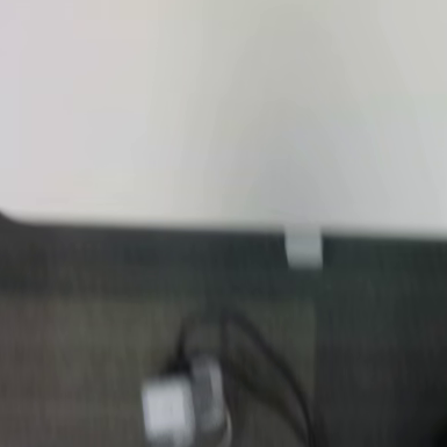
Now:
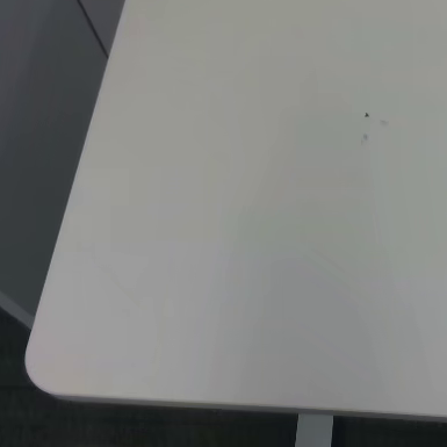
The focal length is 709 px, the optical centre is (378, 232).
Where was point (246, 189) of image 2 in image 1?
out of view
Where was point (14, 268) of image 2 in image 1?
out of view
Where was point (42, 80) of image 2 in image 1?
out of view
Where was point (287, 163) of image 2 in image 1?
out of view
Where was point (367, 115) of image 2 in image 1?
out of view
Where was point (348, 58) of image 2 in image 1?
out of view
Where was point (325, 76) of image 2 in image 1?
out of view
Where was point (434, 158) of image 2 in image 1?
out of view
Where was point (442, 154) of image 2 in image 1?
out of view
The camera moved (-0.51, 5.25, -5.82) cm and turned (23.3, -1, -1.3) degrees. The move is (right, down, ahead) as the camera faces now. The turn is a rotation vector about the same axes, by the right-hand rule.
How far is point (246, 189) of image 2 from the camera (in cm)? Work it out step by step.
In image 1: out of view, so can't triangulate
Depth ≈ 53.2 cm
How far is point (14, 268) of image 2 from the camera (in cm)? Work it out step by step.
In image 1: out of view, so can't triangulate
Depth ≈ 89.9 cm
